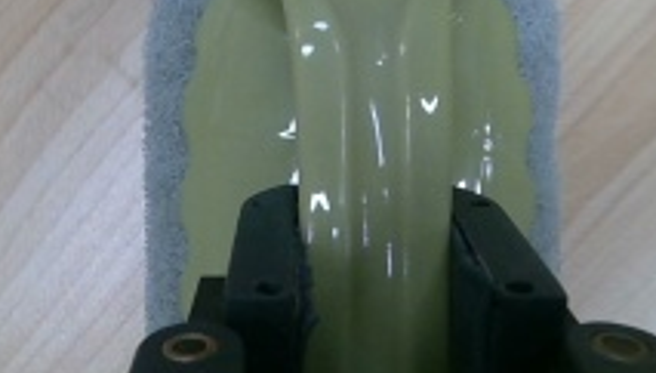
The point at (x=244, y=241) and the point at (x=75, y=44): which one is nearer to the camera?
(a) the point at (x=244, y=241)
(b) the point at (x=75, y=44)
Answer: a
Depth to the point at (x=558, y=312), please.
(a) 77mm
(b) 49mm
Answer: a
How far from the camera would you say the point at (x=321, y=164) is?
(a) 181mm
(b) 24mm
(c) 47mm
(d) 93mm
Answer: d
Determine whether the point at (x=503, y=306) or the point at (x=562, y=109) is closer to the camera.
(a) the point at (x=562, y=109)
(b) the point at (x=503, y=306)
Answer: b
Is the point at (x=531, y=251) at less than 40mm from the camera?
(a) Yes
(b) No
Answer: b
I need the actual distance from the point at (x=244, y=241) to the point at (x=558, y=312), not the on-screen one.
(a) 28mm
(b) 40mm
(c) 56mm
Answer: b
